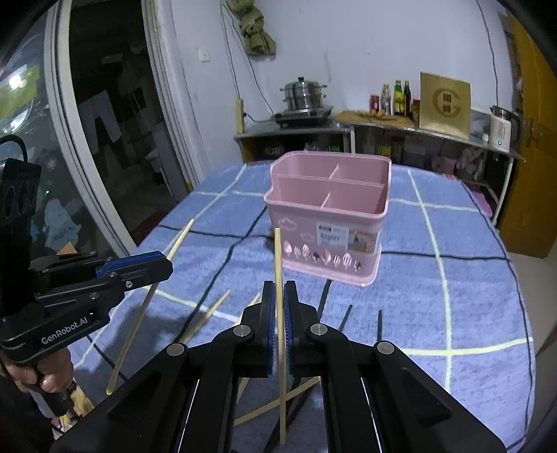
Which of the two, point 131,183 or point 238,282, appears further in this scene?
point 131,183

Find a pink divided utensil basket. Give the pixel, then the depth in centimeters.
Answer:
[329,213], 22.0 centimeters

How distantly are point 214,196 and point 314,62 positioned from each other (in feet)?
4.470

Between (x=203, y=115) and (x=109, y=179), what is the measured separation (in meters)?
2.536

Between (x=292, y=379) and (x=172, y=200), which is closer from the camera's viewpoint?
(x=292, y=379)

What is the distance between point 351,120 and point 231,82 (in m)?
0.802

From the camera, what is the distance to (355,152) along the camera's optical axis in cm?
109.4

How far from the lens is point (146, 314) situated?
0.907 feet

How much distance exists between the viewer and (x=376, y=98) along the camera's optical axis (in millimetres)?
1123

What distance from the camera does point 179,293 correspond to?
0.993 feet

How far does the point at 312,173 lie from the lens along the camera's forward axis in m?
0.300

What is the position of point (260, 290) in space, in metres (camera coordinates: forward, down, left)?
(0.287, 0.077, 0.022)

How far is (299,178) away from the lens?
0.266m

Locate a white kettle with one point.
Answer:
(501, 131)

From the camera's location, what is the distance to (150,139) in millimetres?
2479

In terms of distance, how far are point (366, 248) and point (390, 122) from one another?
3.372 ft

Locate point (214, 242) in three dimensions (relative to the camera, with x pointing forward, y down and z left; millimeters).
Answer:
(387, 15, 115)

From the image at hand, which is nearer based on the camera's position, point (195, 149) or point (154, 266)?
point (154, 266)

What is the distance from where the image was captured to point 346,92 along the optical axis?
1220 millimetres
